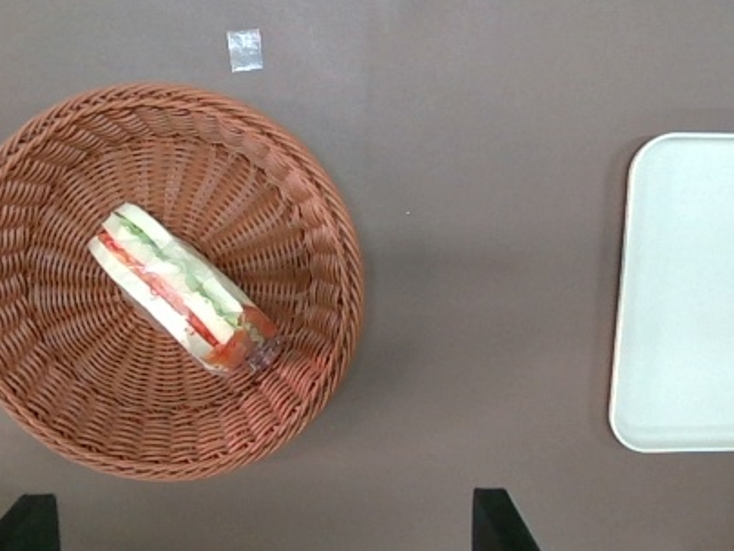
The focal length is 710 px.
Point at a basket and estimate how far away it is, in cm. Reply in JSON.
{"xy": [35, 361], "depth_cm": 54.1}
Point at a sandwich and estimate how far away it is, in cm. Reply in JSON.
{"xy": [180, 292], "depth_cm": 46.0}
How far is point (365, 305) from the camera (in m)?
0.569
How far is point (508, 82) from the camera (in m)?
0.543
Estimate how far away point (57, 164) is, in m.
0.518
